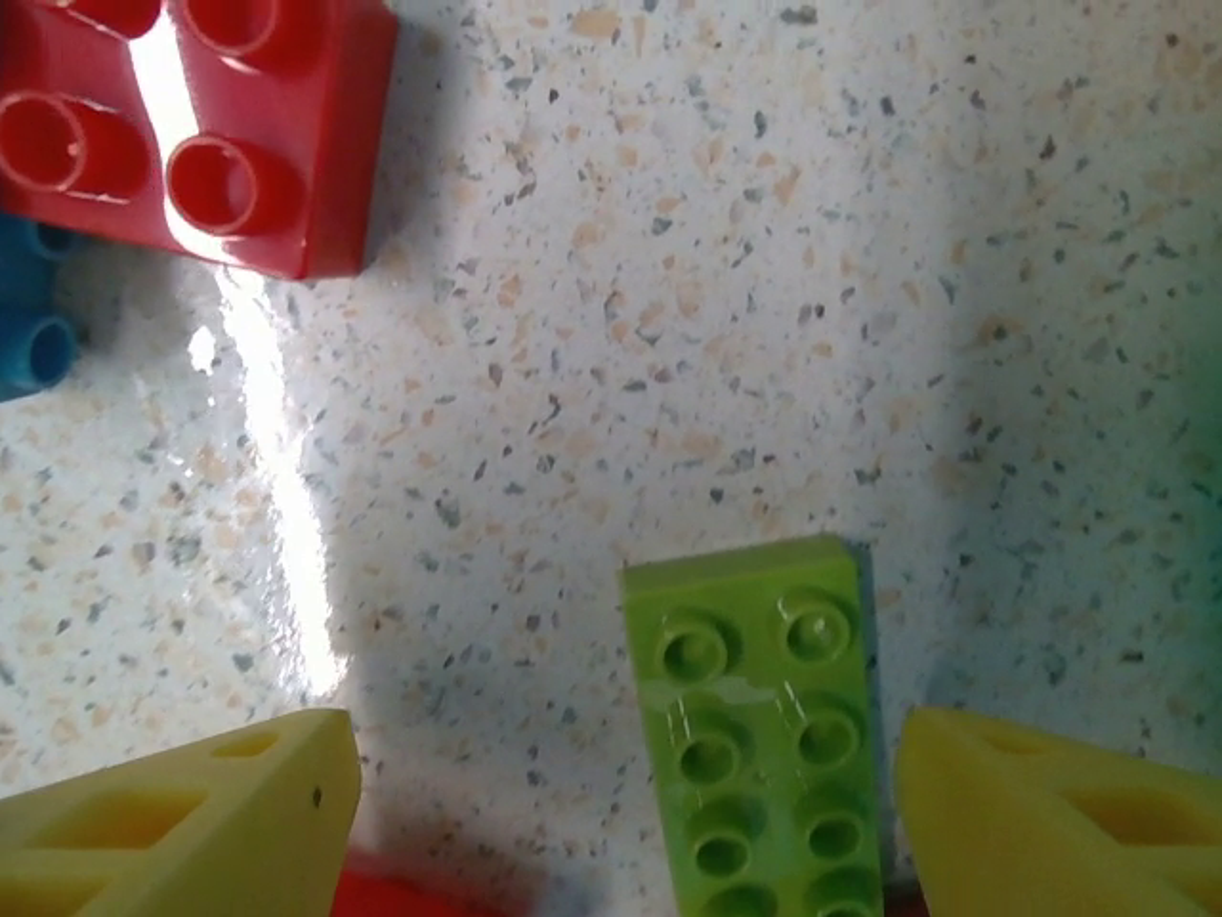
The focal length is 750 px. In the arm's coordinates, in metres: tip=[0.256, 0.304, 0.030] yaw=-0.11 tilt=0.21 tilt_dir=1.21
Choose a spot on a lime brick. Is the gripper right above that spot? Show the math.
Lime brick: pixel (764, 746)
Where the gripper would land: (621, 703)
Error right in the image ~ 0.020 m
Error up in the image ~ -0.007 m
Image right, in the arm's axes = (cos(yaw), sin(yaw)) = (cos(-0.11), sin(-0.11)) = (0.994, -0.110)
Image up, in the arm's axes = (-sin(yaw), cos(yaw)) = (0.110, 0.994)
Move = error right * image right + error up * image up = 0.020 * (0.994, -0.110) + (-0.007) * (0.110, 0.994) = (0.019, -0.009) m
Goal = tip + move = (0.256, 0.304) + (0.019, -0.009) = (0.275, 0.295) m
Distance to move = sqrt(0.019**2 + (-0.009)**2) = 0.021 m
Lined up (within 0.02 m)? 0.021 >= 0.02, so no
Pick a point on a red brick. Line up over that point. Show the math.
Red brick: pixel (191, 115)
Where the gripper would land: (621, 703)
Error right in the image ~ -0.041 m
Error up in the image ~ 0.073 m
Image right, in the arm's axes = (cos(yaw), sin(yaw)) = (cos(-0.11), sin(-0.11)) = (0.994, -0.110)
Image up, in the arm's axes = (-sin(yaw), cos(yaw)) = (0.110, 0.994)
Move = error right * image right + error up * image up = -0.041 * (0.994, -0.110) + 0.073 * (0.110, 0.994) = (-0.033, 0.077) m
Goal = tip + move = (0.256, 0.304) + (-0.033, 0.077) = (0.223, 0.381) m
Distance to move = sqrt((-0.033)**2 + 0.077**2) = 0.084 m
Lined up before the move (within 0.02 m)? 0.084 >= 0.02, so no
